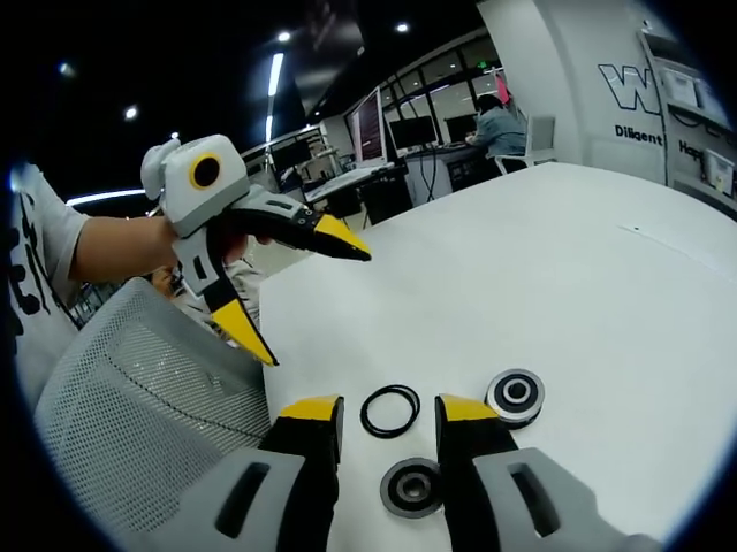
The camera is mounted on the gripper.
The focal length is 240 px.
the spot at (531, 252) depth (from camera): 29.2 cm
the spot at (530, 184) ↔ the spot at (422, 177) distance: 165.6 cm
distance from camera to the spot at (428, 142): 239.6 cm
the spot at (530, 184) depth: 54.9 cm
